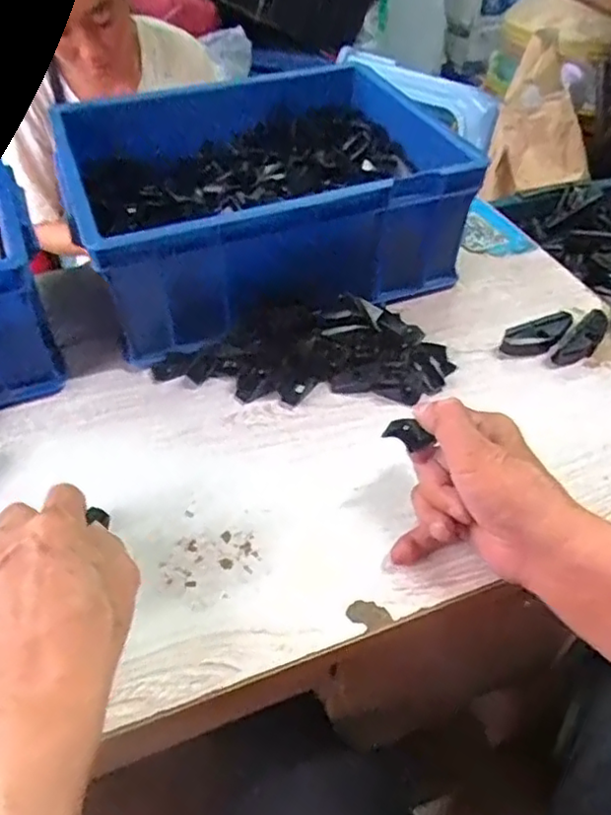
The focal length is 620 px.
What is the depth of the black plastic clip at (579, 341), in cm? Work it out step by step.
Edges: (605, 313), (556, 365)
True span ≈ 6.2 cm
Apparent span = √((605 − 556)² + (365 − 313)²) = 71 px
Distance = focal length × true span ÷ apparent span = 620 × 6.2 ÷ 71 = 54.1 cm
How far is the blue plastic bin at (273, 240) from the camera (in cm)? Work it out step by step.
Edges: (70, 229), (485, 167)
True span ≈ 40.9 cm
Apparent span = √((485 − 70)² + (229 − 167)²) = 420 px
Distance = focal length × true span ÷ apparent span = 620 × 40.9 ÷ 420 = 60.4 cm
